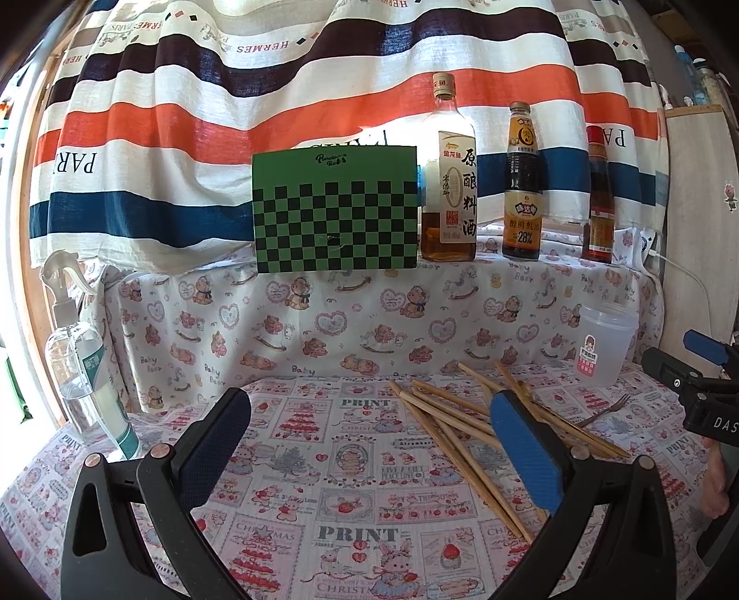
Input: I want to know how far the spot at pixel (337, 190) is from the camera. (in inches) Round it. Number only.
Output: 11
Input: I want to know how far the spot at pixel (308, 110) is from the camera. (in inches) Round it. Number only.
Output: 12
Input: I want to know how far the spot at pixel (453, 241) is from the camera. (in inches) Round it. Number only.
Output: 13
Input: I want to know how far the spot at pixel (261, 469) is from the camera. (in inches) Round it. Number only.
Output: 8
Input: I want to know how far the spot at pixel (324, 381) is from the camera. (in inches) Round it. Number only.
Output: 14
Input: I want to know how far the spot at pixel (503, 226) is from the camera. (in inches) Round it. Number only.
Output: 16
